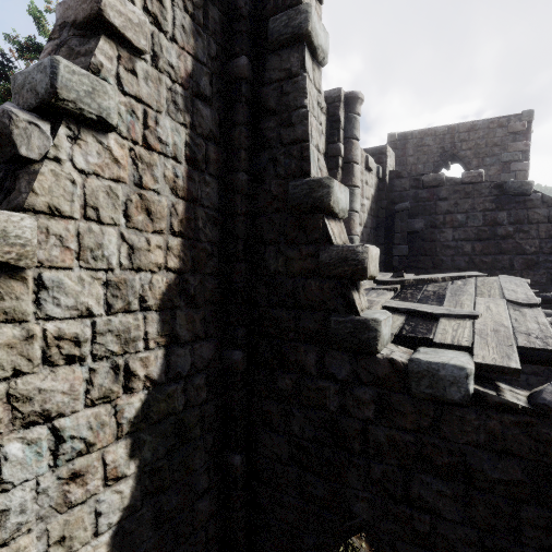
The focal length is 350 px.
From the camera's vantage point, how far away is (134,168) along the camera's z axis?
12.9ft

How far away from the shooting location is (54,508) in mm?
3040

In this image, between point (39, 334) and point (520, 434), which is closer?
point (39, 334)

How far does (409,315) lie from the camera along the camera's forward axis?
247 inches

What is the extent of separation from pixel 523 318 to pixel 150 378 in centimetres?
575

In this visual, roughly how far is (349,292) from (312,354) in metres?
1.02

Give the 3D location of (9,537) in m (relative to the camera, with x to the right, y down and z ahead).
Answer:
(-2.28, 2.24, 2.71)

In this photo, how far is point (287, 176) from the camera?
5.24 metres

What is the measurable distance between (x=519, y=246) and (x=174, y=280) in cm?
1155

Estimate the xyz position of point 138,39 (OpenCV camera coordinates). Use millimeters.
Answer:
(-1492, -2516, 3883)

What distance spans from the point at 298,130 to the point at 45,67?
313 centimetres

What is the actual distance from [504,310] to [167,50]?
641 centimetres

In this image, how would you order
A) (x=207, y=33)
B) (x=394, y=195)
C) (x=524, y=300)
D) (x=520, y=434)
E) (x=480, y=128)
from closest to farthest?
(x=520, y=434), (x=207, y=33), (x=524, y=300), (x=394, y=195), (x=480, y=128)

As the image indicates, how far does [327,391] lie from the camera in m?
4.81

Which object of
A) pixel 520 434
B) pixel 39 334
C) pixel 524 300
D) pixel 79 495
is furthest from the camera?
pixel 524 300

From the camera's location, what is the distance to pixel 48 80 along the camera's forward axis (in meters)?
3.09

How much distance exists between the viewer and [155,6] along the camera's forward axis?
4.23 metres

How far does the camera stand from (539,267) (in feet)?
37.2

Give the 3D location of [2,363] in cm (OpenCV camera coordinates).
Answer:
(-226, 73, 272)

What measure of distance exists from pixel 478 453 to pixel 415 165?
1677 cm

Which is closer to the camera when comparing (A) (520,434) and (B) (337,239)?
(A) (520,434)

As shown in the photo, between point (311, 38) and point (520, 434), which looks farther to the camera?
point (311, 38)

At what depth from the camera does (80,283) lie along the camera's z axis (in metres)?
3.32
